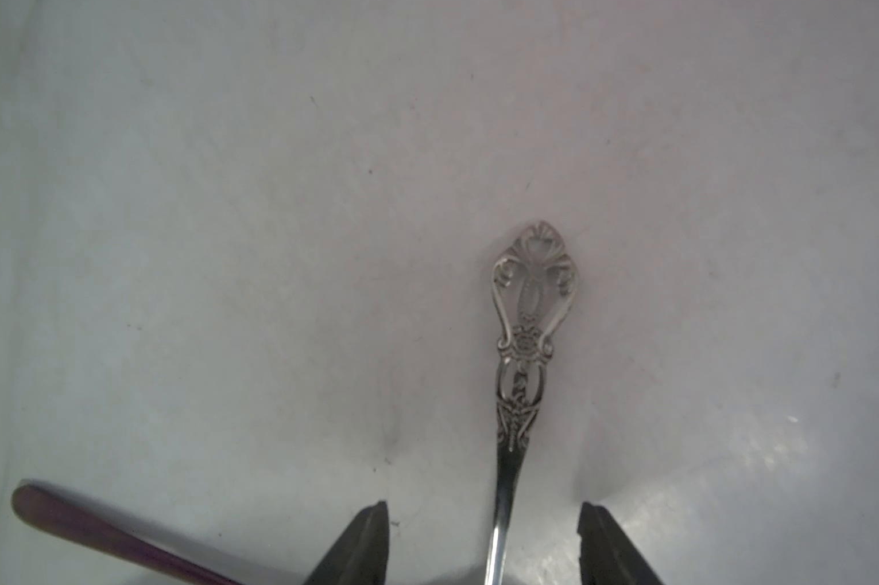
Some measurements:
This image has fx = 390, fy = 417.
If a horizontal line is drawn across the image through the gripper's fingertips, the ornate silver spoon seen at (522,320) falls above it.
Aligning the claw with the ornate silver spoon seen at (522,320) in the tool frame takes 0.9 centimeters right and 4.1 centimeters up.
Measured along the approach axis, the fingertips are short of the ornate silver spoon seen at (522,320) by 2.5 centimeters.
